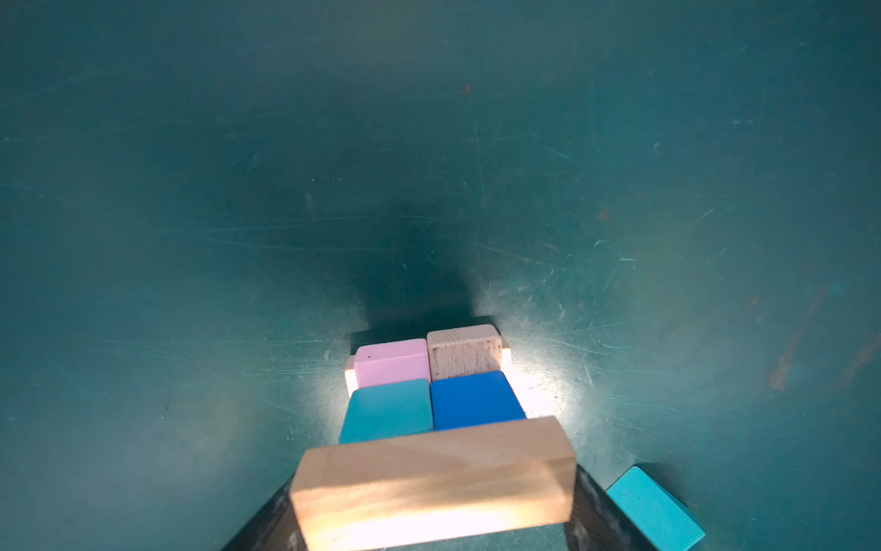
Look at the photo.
Q: Tell me whether the teal cube at column 386, row 410 sits left of the fingers. Answer in JSON.
A: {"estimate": true}
Q: How far would the fingers have to move in a straight line to touch the tan bar at column 434, row 481? Use millimetres. Answer in JSON.
A: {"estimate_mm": 19}
Q: how far do the fingers have to go forward to get to the teal cube at column 386, row 410
Use millimetres. Answer in JSON.
A: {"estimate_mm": 20}
